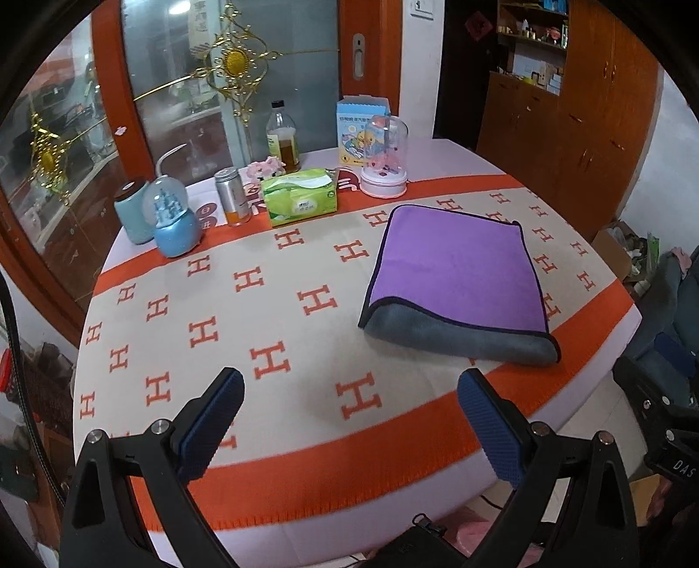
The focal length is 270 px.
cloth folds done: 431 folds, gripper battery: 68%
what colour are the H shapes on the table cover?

The H shapes are orange-red.

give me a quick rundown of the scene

A table with an H-patterned cover stands in a room, with a cloth lying on it and a tissue pack, bottle, can and domed ornaments grouped along the far side. Behind it are glass panels with gold-coloured ornaments, and wooden cabinets stand at the back right. Two dark gripper jaws reach in from the bottom of the view.

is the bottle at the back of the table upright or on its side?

The bottle is standing upright.

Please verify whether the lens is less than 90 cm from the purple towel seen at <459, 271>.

Yes

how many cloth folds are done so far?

431 folds are done so far.

